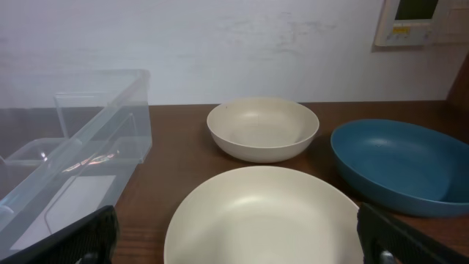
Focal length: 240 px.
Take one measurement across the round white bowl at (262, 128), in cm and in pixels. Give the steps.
True size ≈ 18.6 cm
Edges: (210, 130), (317, 130)
Apparent size = 317 - 210 = 107 px
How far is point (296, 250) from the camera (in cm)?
25.9
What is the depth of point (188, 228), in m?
0.258
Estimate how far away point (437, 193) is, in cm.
32.7
